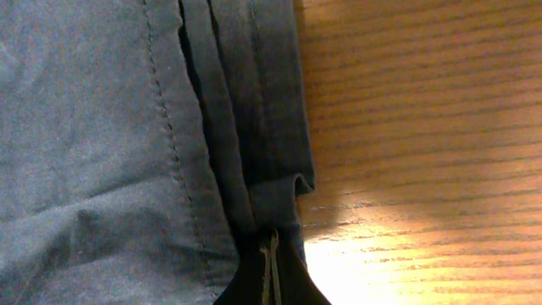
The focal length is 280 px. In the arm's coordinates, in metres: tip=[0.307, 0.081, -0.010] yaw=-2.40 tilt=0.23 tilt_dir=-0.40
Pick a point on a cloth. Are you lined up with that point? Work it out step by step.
Cloth: pixel (157, 161)
Going straight down, the gripper lands at: (268, 249)
Error right in the picture ≈ -0.037 m
Error up in the picture ≈ 0.031 m
Picture right, in the arm's axes = (cos(yaw), sin(yaw)) = (cos(-2.40), sin(-2.40)) = (-0.737, -0.675)
Picture up, in the arm's axes = (-sin(yaw), cos(yaw)) = (0.675, -0.737)
Move = error right × picture right + error up × picture up = -0.037 × (-0.737, -0.675) + 0.031 × (0.675, -0.737) = (0.048, 0.002) m
New position = tip + move = (0.307, 0.081) + (0.048, 0.002) = (0.355, 0.083) m
Distance to move = √(0.048² + 0.002²) = 0.048 m
Lined up (within 0.02 m)? 0.048 ≥ 0.02, so no
